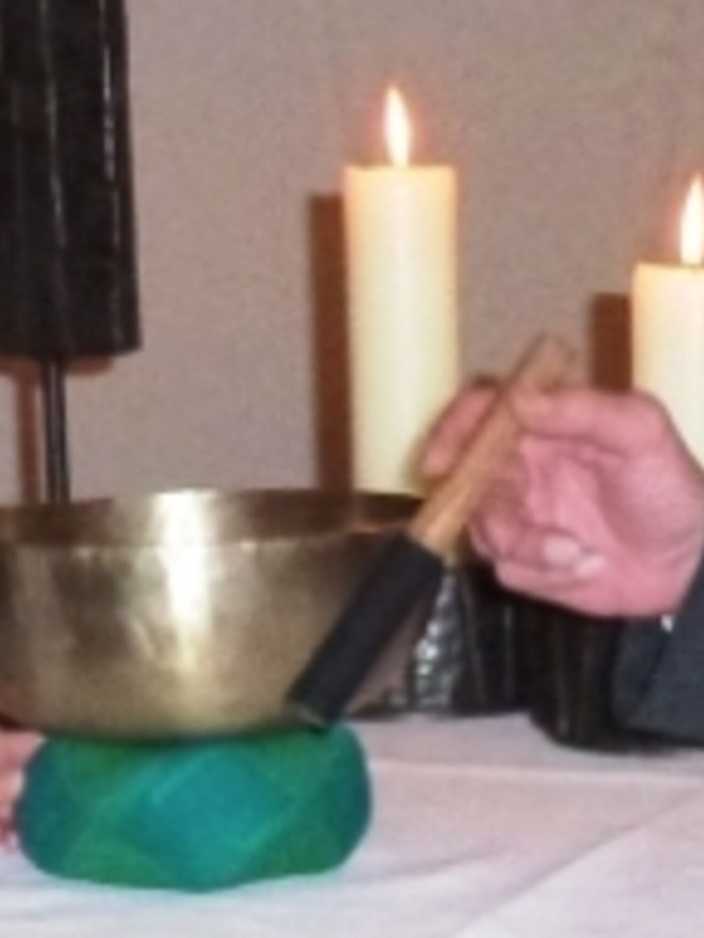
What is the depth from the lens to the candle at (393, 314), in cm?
56.5
